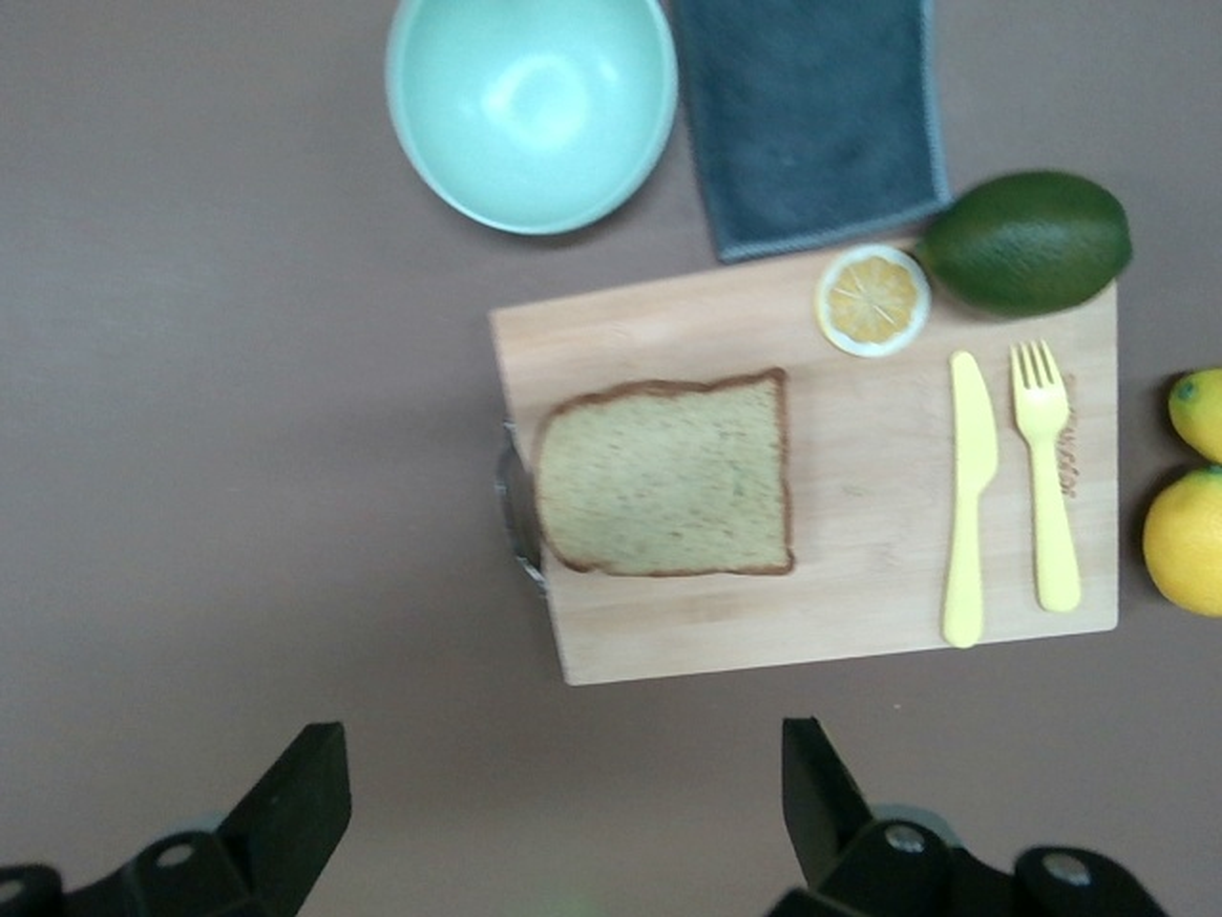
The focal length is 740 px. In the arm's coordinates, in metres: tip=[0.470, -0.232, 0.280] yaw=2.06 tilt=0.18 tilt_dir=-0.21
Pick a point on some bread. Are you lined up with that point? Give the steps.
Bread: pixel (659, 476)
Spot straight below the gripper: (644, 453)
Gap right in the image ≈ 0.009 m
Gap up in the image ≈ -0.014 m
Image right, in the arm's axes = (cos(yaw), sin(yaw)) = (cos(2.06), sin(2.06)) = (-0.470, 0.883)
Image up, in the arm's axes = (-sin(yaw), cos(yaw)) = (-0.883, -0.470)
Move = gap right × image right + gap up × image up = 0.009 × (-0.470, 0.883) + (-0.014) × (-0.883, -0.470) = (0.008, 0.015) m
New position = tip + move = (0.470, -0.232) + (0.008, 0.015) = (0.478, -0.217) m
Length of the move = √(0.008² + 0.015²) = 0.017 m
Lined up (within 0.02 m)? 0.017 < 0.02, so yes
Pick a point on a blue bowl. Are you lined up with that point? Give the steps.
Blue bowl: pixel (531, 106)
Spot straight below the gripper: (644, 453)
Gap right in the image ≈ -0.060 m
Gap up in the image ≈ 0.183 m
Image right, in the arm's axes = (cos(yaw), sin(yaw)) = (cos(2.06), sin(2.06)) = (-0.470, 0.883)
Image up, in the arm's axes = (-sin(yaw), cos(yaw)) = (-0.883, -0.470)
Move = gap right × image right + gap up × image up = -0.060 × (-0.470, 0.883) + 0.183 × (-0.883, -0.470) = (-0.133, -0.139) m
New position = tip + move = (0.470, -0.232) + (-0.133, -0.139) = (0.337, -0.371) m
Length of the move = √((-0.133)² + (-0.139)²) = 0.192 m
Lined up (within 0.02 m)? 0.192 ≥ 0.02, so no
